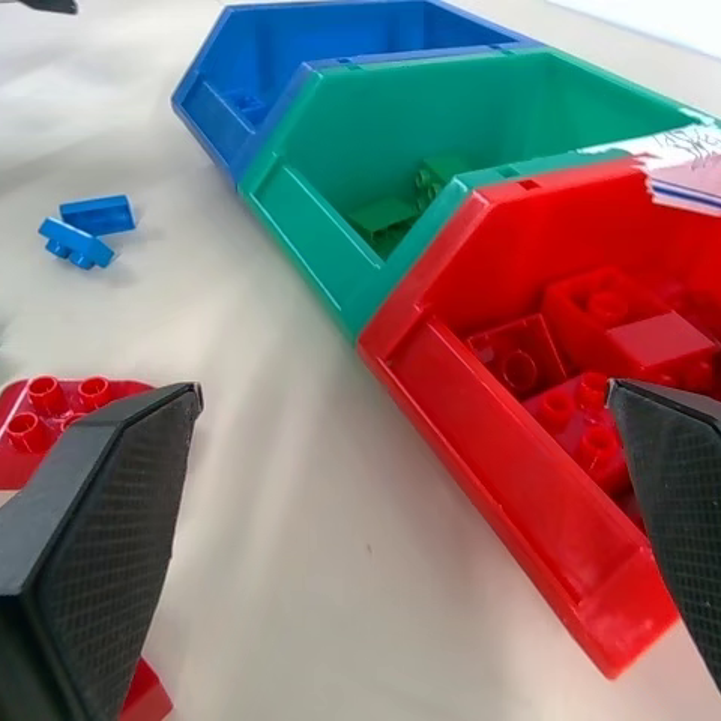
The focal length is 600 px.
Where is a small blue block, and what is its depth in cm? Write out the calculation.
Position in the image: (72, 244)
Endpoints: (39, 228), (108, 263)
Size in pixels = sqrt((108 - 39)^2 + (263 - 228)^2) = 77 px
Real size ≈ 3.4 cm
Distance from the camera = focal length * real size / size in pixels = 600 * 3.4 / 77 = 26.5 cm
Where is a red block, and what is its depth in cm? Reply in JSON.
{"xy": [32, 412], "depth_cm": 19.1}
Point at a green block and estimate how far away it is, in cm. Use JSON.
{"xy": [509, 113], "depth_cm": 31.5}
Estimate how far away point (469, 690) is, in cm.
14.6
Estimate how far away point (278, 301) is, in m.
0.259
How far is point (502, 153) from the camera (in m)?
0.327
